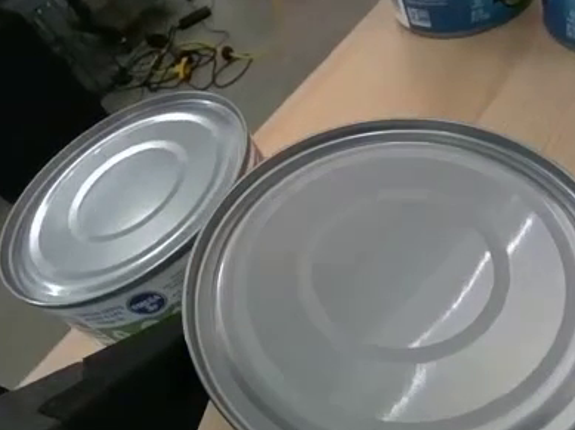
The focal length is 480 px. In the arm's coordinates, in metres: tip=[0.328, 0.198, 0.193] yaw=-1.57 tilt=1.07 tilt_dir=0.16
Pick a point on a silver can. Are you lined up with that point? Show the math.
Silver can: pixel (411, 309)
Where the gripper would land, going straight down: (403, 322)
Offset right in the image ≈ 0.005 m
Offset up in the image ≈ -0.009 m (as if seen from straight overhead; perspective puts the point's pixel above the landing spot)
Image right, in the arm's axes = (cos(yaw), sin(yaw)) = (cos(-1.57), sin(-1.57)) = (0.001, -1.000)
Image up, in the arm's axes = (-sin(yaw), cos(yaw)) = (1.000, 0.001)
Move = offset right · image right + offset up · image up = 0.005 · (0.001, -1.000) + (-0.009) · (1.000, 0.001) = (-0.009, -0.005) m
Goal = tip + move = (0.328, 0.198) + (-0.009, -0.005) = (0.319, 0.193) m
Distance to move = √((-0.009)² + (-0.005)²) = 0.010 m
Lined up (within 0.02 m)? 0.010 < 0.02, so yes
